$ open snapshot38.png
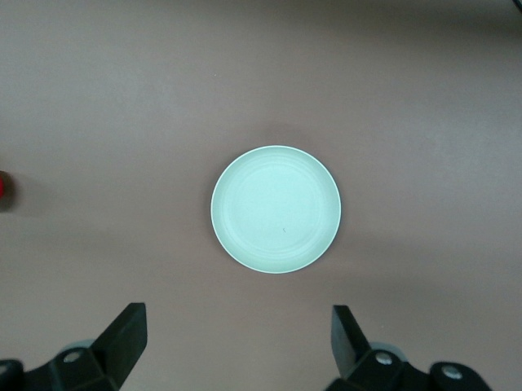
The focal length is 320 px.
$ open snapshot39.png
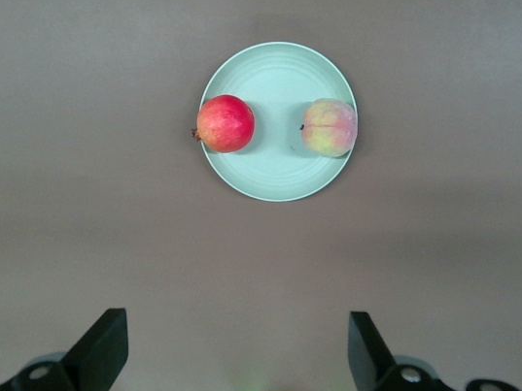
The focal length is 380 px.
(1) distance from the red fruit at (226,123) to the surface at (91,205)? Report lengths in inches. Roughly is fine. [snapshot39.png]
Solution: 11
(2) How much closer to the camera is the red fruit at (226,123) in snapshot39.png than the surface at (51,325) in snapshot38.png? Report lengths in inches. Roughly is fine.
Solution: 5
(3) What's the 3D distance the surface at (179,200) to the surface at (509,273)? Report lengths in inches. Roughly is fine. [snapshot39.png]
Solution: 21
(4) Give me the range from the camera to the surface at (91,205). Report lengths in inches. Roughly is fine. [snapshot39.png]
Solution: 24
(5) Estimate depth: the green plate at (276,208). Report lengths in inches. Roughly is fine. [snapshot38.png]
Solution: 22
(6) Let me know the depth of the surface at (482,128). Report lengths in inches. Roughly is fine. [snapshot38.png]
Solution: 21
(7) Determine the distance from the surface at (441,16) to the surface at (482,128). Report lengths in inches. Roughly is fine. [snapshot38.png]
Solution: 8
